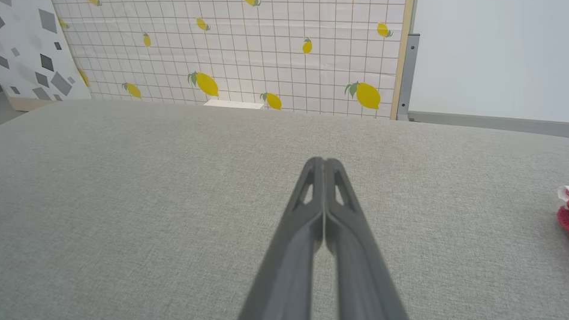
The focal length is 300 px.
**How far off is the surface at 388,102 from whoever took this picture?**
The surface at 388,102 sits about 94 centimetres away.

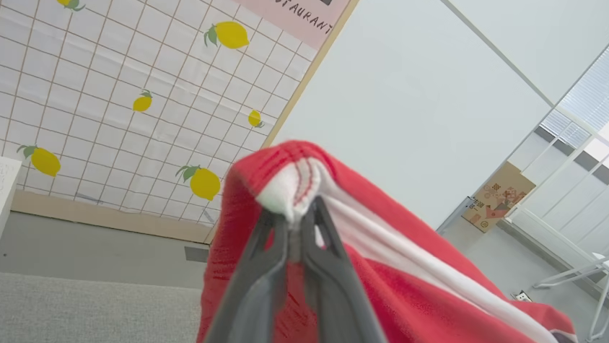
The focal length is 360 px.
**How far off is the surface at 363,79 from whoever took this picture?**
The surface at 363,79 sits about 106 centimetres away.

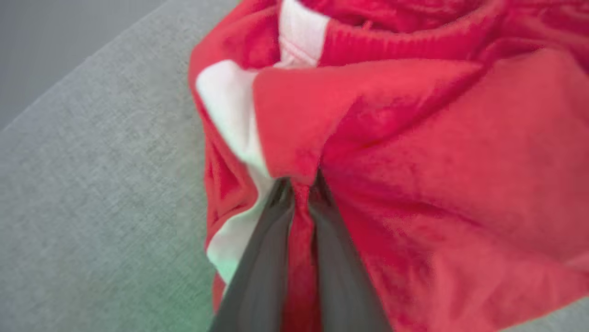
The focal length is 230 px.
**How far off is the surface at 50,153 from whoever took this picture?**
The surface at 50,153 sits about 11 centimetres away.

